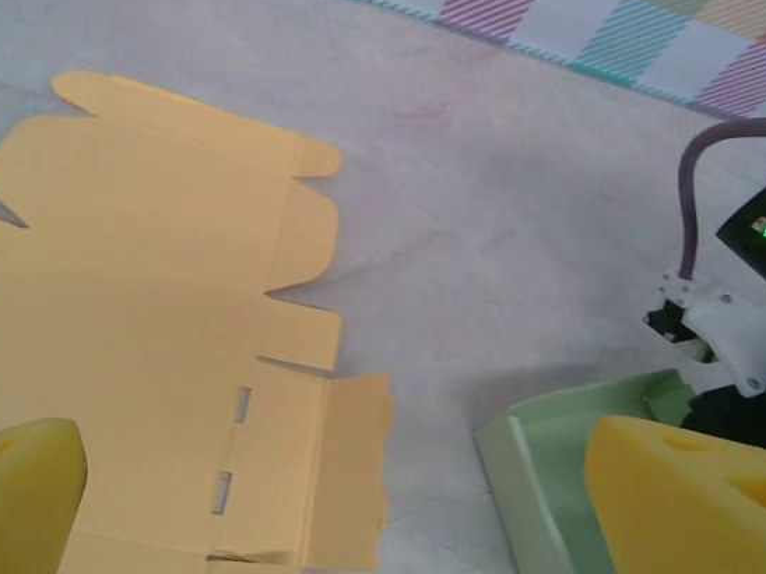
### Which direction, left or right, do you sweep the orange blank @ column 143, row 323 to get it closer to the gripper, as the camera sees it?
Right.

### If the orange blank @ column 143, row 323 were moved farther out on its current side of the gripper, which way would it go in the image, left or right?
Left.

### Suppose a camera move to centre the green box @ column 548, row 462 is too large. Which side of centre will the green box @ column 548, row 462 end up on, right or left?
Left.

